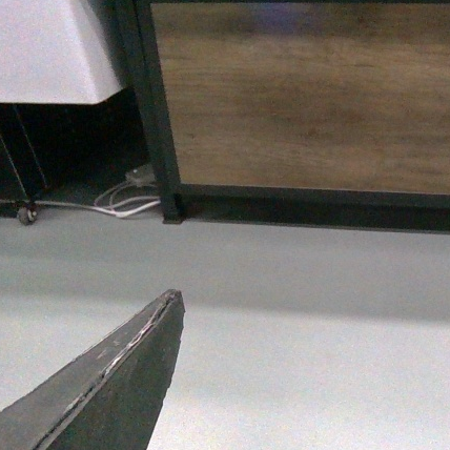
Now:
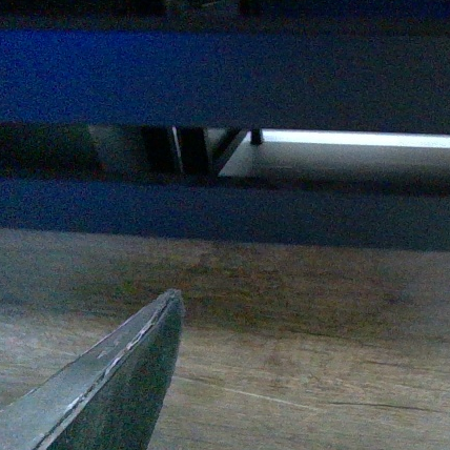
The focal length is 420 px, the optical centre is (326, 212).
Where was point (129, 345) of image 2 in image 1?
on the gripper
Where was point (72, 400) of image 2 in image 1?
on the gripper
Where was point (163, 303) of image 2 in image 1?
on the gripper
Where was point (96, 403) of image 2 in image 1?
on the gripper
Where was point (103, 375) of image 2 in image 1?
on the gripper
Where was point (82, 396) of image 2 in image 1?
on the gripper
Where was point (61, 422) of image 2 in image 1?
on the gripper
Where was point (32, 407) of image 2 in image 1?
on the gripper
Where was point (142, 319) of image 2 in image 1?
on the gripper
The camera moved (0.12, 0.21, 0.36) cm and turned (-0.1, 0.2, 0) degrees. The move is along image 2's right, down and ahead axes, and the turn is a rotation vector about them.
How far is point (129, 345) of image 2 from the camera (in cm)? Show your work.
Same point in image 1: it moves with the camera, so can't triangulate
Depth ≈ 7.7 cm
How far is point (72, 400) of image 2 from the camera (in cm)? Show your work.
Same point in image 1: it moves with the camera, so can't triangulate
Depth ≈ 6.4 cm
